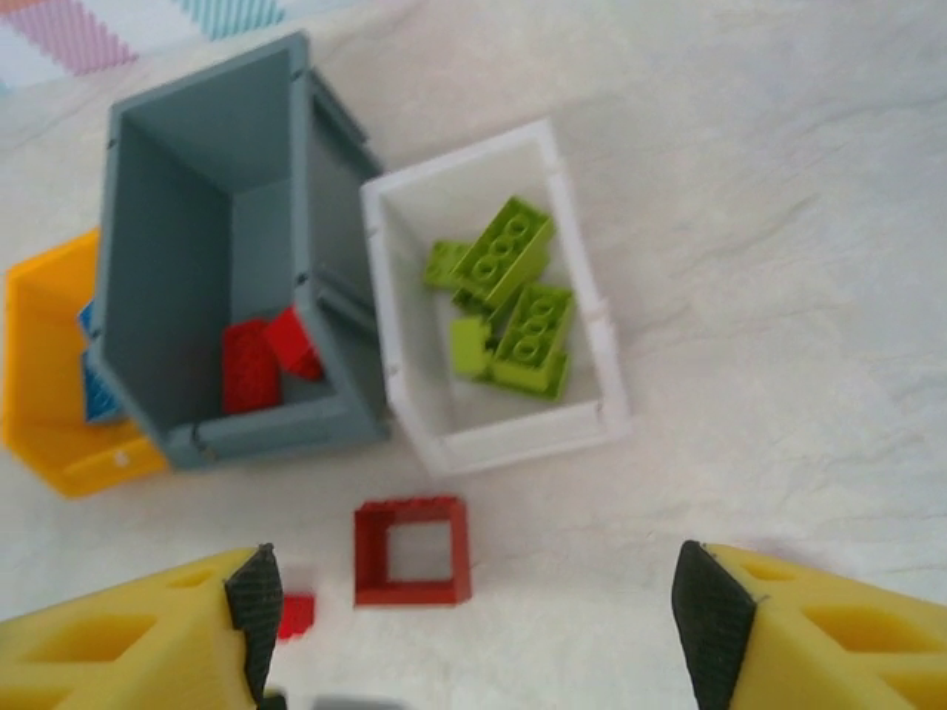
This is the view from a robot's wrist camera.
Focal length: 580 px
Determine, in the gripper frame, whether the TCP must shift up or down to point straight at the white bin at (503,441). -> down
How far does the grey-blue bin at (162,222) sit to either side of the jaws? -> left by 21.7 cm
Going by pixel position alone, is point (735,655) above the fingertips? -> no
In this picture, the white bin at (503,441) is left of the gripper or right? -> right
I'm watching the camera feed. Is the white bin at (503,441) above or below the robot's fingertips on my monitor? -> above
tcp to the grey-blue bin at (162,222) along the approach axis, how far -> approximately 33.7 cm
